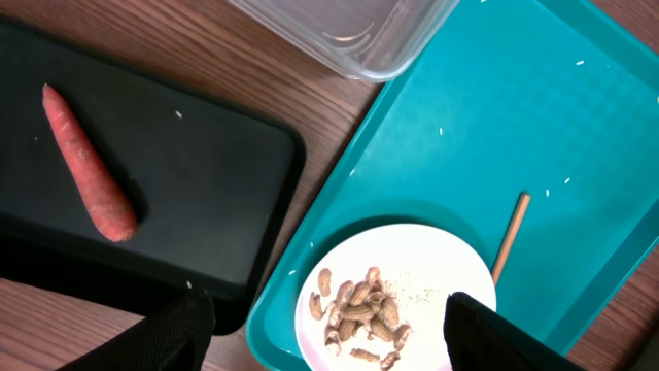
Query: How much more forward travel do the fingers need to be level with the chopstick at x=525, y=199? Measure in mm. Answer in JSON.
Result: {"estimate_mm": 197}
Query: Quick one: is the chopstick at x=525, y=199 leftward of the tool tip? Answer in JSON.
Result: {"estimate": false}
